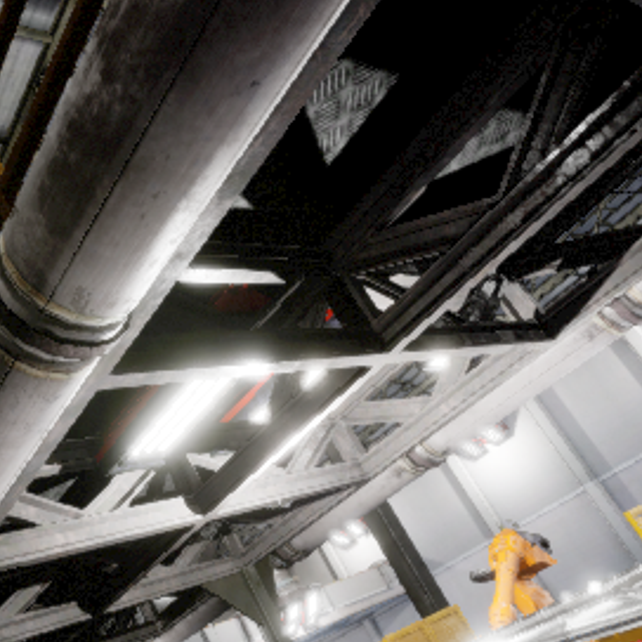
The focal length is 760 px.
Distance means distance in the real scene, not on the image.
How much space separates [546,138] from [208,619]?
22.9ft

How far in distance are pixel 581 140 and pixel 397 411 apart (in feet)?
11.3

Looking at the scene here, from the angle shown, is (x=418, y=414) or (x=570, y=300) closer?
(x=570, y=300)

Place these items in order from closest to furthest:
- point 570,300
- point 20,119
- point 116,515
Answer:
1. point 116,515
2. point 570,300
3. point 20,119

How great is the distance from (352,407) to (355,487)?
0.74 meters

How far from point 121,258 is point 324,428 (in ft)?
16.9

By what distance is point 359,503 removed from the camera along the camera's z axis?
728cm

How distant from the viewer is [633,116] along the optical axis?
371 centimetres

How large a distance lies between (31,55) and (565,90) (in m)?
6.53

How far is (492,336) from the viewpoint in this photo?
18.1ft

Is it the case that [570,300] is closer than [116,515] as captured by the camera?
No

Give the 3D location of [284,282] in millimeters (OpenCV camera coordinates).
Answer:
(-240, -201, 4419)

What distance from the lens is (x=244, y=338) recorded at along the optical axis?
3.70 m

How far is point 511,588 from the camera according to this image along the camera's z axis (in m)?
6.05

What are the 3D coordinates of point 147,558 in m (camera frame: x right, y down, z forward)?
(-1.43, 1.97, 5.92)

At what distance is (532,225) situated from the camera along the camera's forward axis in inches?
155

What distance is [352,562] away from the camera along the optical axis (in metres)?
34.6

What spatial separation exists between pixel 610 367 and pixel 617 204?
7.74 meters

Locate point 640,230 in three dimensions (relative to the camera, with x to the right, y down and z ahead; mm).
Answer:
(2010, -540, 5671)

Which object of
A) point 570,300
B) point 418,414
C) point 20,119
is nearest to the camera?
point 570,300

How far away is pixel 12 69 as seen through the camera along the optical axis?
8.38 meters

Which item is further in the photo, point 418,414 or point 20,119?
point 20,119

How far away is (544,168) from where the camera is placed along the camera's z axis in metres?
3.90
